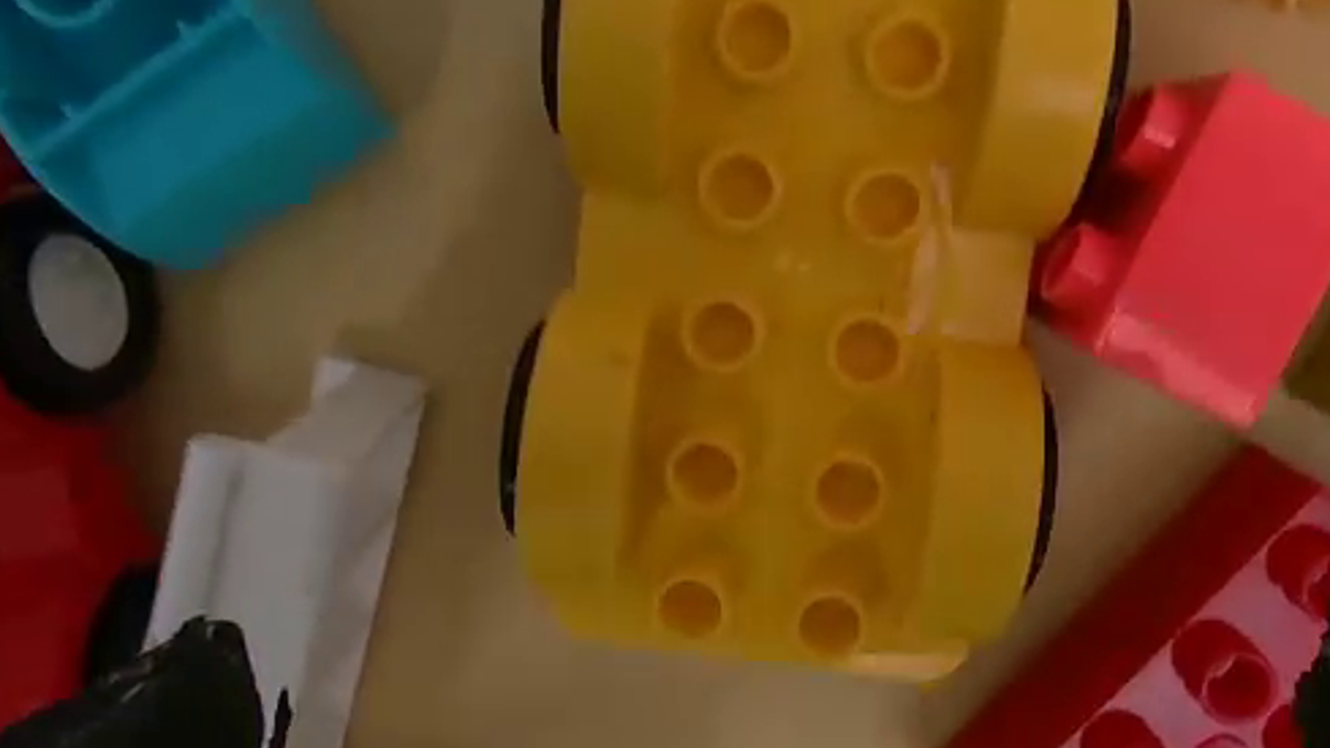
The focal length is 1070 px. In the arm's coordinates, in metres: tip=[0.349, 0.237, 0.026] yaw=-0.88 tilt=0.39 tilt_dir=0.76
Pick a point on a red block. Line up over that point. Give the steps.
Red block: at (1189, 270)
Spot straight below the gripper: (780, 576)
Gap right in the picture ≈ 0.044 m
Gap up in the picture ≈ 0.036 m
Picture right, in the arm's axes = (cos(yaw), sin(yaw)) = (cos(-0.88), sin(-0.88)) = (0.637, -0.771)
Picture up, in the arm's axes = (-sin(yaw), cos(yaw)) = (0.771, 0.637)
Move = gap right * picture right + gap up * picture up = 0.044 * (0.637, -0.771) + 0.036 * (0.771, 0.637) = (0.056, -0.011) m
Goal = tip + move = (0.349, 0.237) + (0.056, -0.011) = (0.405, 0.226) m
Distance to move = sqrt(0.056^2 + (-0.011)^2) = 0.057 m
Lined up before moving (within 0.02 m)? 0.057 >= 0.02, so no
